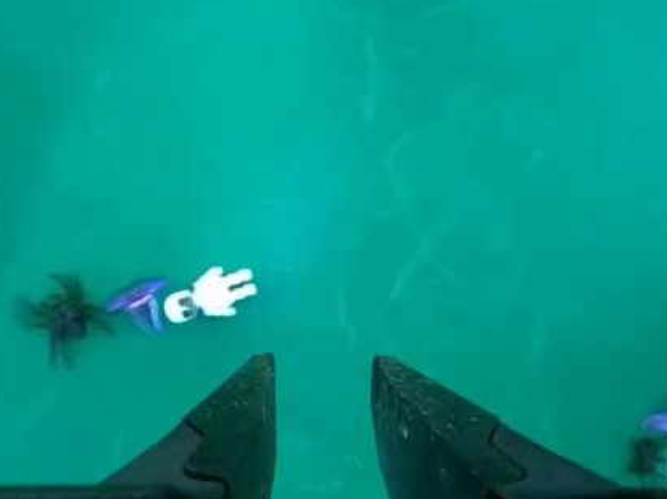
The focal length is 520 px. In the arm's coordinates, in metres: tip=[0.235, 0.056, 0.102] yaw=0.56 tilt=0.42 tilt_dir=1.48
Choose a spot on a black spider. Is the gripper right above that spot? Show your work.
Black spider: pixel (65, 313)
Spot straight below the gripper: (235, 327)
Offset right in the image ≈ -0.065 m
Offset up in the image ≈ 0.008 m
Image right, in the arm's axes = (cos(yaw), sin(yaw)) = (cos(0.56), sin(0.56)) = (0.847, 0.531)
Image up, in the arm's axes = (-sin(yaw), cos(yaw)) = (-0.531, 0.847)
Move = offset right × image right + offset up × image up = -0.065 × (0.847, 0.531) + 0.008 × (-0.531, 0.847) = (-0.059, -0.028) m
Target = tip + move = (0.235, 0.056) + (-0.059, -0.028) = (0.176, 0.028) m
Distance to move = √((-0.059)² + (-0.028)²) = 0.065 m
Lined up (within 0.02 m)? 0.065 ≥ 0.02, so no
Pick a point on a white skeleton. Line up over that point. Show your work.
White skeleton: pixel (221, 288)
Spot straight below the gripper: (235, 327)
Offset right in the image ≈ -0.008 m
Offset up in the image ≈ 0.016 m
Image right, in the arm's axes = (cos(yaw), sin(yaw)) = (cos(0.56), sin(0.56)) = (0.847, 0.531)
Image up, in the arm's axes = (-sin(yaw), cos(yaw)) = (-0.531, 0.847)
Move = offset right × image right + offset up × image up = -0.008 × (0.847, 0.531) + 0.016 × (-0.531, 0.847) = (-0.015, 0.009) m
Target = tip + move = (0.235, 0.056) + (-0.015, 0.009) = (0.220, 0.065) m
Distance to move = √((-0.015)² + 0.009²) = 0.017 m
Already lined up (within 0.02 m)? 0.017 < 0.02, so yes
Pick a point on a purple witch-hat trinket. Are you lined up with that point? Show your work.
Purple witch-hat trinket: pixel (136, 300)
Spot straight below the gripper: (235, 327)
Offset right in the image ≈ -0.040 m
Offset up in the image ≈ 0.012 m
Image right, in the arm's axes = (cos(yaw), sin(yaw)) = (cos(0.56), sin(0.56)) = (0.847, 0.531)
Image up, in the arm's axes = (-sin(yaw), cos(yaw)) = (-0.531, 0.847)
Move = offset right × image right + offset up × image up = -0.040 × (0.847, 0.531) + 0.012 × (-0.531, 0.847) = (-0.040, -0.011) m
Target = tip + move = (0.235, 0.056) + (-0.040, -0.011) = (0.195, 0.045) m
Distance to move = √((-0.040)² + (-0.011)²) = 0.041 m
Lined up (within 0.02 m)? 0.041 ≥ 0.02, so no
